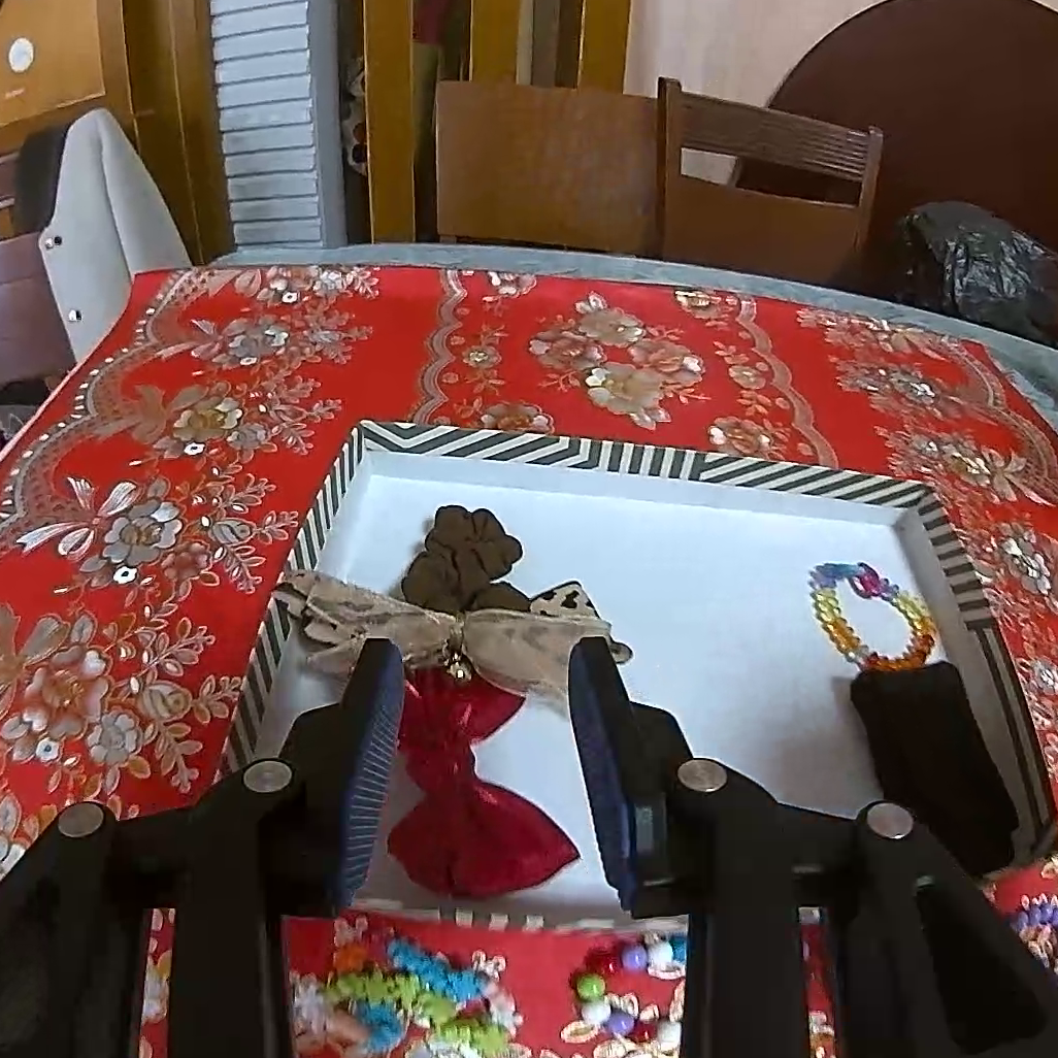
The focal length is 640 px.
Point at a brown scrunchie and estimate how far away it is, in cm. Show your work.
Pixel: (473, 560)
Edge pixels: (407, 565), (521, 555)
Size in the image = √((521 - 407)² + (565 - 555)²) = 114 px
Actual size ≈ 5.3 cm
Depth = focal length · actual size / size in the image = 640 · 5.3 / 114 = 29.8 cm
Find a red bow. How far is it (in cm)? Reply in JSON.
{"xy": [473, 792], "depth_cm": 19.9}
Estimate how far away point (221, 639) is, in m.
0.265
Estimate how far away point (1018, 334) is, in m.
0.658
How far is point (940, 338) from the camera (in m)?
0.525
